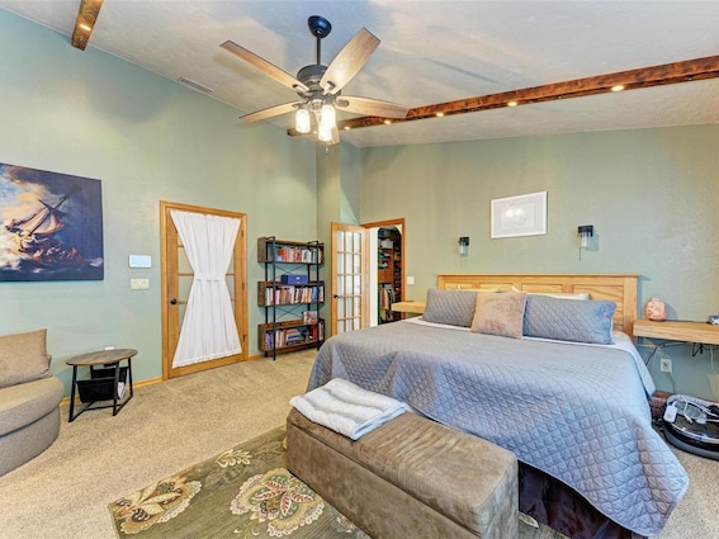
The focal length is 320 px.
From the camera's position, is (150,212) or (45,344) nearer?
(45,344)

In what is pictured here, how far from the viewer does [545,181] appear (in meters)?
3.62

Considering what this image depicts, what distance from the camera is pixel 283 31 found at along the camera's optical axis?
257 cm

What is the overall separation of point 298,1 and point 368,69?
794 millimetres

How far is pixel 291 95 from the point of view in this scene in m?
3.78

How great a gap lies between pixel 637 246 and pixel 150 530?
431 cm

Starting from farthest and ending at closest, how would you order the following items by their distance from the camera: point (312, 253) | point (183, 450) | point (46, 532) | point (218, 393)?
point (312, 253), point (218, 393), point (183, 450), point (46, 532)

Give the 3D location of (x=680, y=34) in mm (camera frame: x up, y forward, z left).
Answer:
(1443, 2013, -1968)

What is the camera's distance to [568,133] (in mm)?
3474

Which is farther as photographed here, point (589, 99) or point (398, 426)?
point (589, 99)

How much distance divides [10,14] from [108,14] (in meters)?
0.91

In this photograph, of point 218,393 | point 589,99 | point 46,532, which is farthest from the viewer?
point 218,393

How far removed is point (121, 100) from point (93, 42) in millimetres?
513

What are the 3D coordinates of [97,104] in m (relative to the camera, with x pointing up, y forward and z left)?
(1.68, 3.22, 2.68)

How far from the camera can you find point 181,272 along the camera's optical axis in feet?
12.9

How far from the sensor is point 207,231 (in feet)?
13.5

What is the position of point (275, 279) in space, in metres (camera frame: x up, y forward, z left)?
(-0.15, 4.75, 1.25)

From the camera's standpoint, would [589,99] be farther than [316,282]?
No

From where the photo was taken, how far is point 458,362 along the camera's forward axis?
6.66 feet

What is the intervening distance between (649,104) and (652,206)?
0.92 meters

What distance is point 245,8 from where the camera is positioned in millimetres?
2398

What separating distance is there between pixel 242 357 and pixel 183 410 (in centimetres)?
155

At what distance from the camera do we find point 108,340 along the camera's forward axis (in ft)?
10.9
